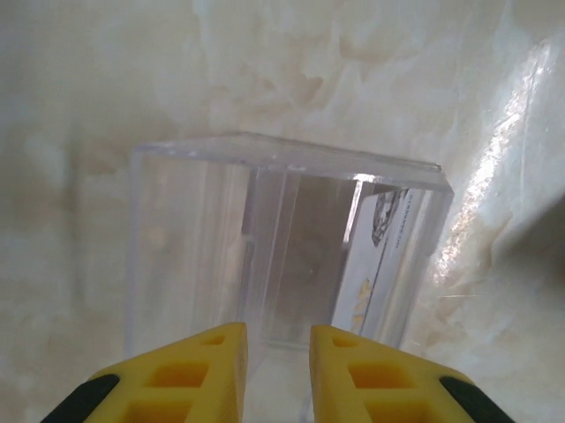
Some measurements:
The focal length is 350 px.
Question: What is the direct line distance between the point at (112, 79) and the point at (143, 211)? Use cm.
Answer: 6.0

Question: How much distance separates the camera from the point at (92, 67)? Use cm.
Answer: 14.6

Question: Give me the range from the camera to the point at (112, 79). Use cm.
Answer: 14.7

